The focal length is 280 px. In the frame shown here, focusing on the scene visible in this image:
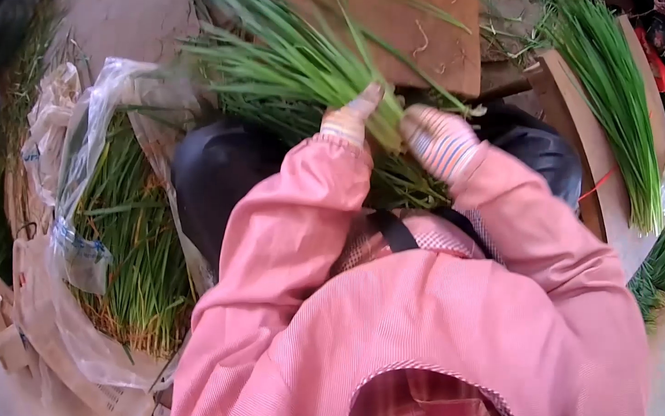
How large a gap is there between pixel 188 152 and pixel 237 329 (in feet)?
0.64

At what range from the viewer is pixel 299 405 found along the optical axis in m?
0.14

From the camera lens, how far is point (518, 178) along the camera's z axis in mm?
250

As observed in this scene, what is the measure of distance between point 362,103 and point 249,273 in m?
0.21

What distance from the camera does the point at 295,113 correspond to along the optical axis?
0.55 meters

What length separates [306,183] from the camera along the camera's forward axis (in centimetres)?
28.6

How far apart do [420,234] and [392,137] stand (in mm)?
123

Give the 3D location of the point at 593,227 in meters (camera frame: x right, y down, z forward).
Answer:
(0.551, 0.028, 0.405)

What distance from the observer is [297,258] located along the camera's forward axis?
0.922ft

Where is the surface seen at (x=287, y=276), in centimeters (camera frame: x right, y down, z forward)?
(-4.5, 6.6, 26.8)

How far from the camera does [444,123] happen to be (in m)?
0.28

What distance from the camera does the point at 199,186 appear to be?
0.959 feet

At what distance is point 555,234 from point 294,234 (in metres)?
0.27

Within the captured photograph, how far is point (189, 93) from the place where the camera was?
0.47m

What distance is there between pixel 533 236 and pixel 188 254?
21.62 inches

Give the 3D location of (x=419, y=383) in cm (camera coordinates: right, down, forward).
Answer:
(5.4, 11.3, 14.9)

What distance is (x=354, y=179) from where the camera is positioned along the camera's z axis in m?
0.30
